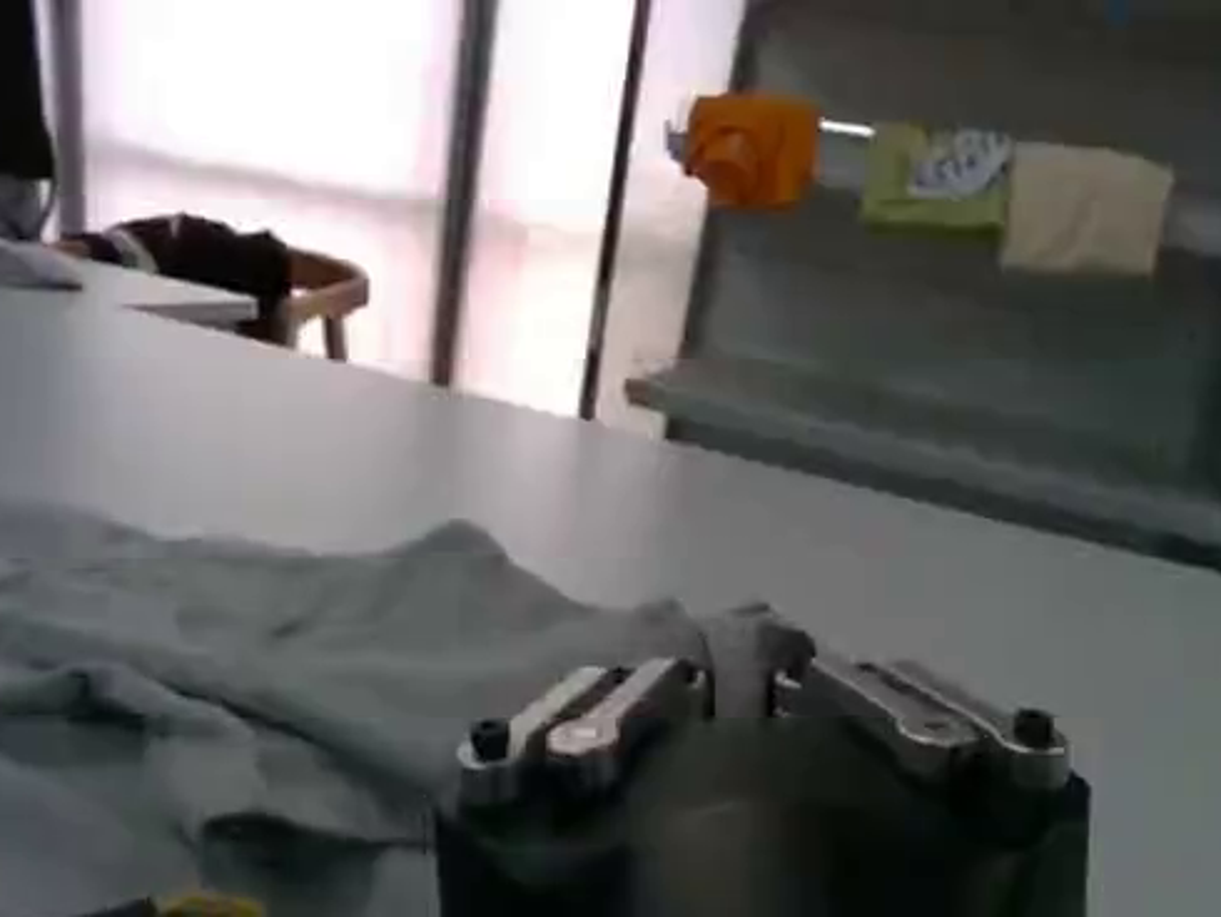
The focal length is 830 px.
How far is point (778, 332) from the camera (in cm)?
156.2
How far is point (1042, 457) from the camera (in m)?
1.216
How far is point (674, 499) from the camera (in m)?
0.547
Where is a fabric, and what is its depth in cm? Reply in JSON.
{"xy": [935, 173], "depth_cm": 108.3}
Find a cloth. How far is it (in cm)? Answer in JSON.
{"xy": [1090, 195], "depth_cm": 104.5}
